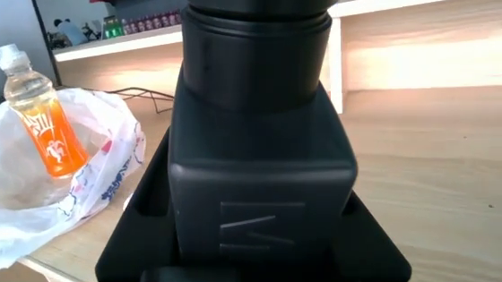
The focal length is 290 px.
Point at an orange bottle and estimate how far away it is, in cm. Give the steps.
Location: (30, 91)
Edges: (21, 119), (57, 99)
Apparent size = √((57 − 21)² + (119 − 99)²) = 41 px
Actual size ≈ 6.3 cm
Depth = focal length × actual size / apparent size = 290 × 6.3 / 41 = 44.6 cm
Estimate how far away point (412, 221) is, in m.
0.294
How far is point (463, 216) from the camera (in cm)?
28.6
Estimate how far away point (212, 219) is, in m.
0.063
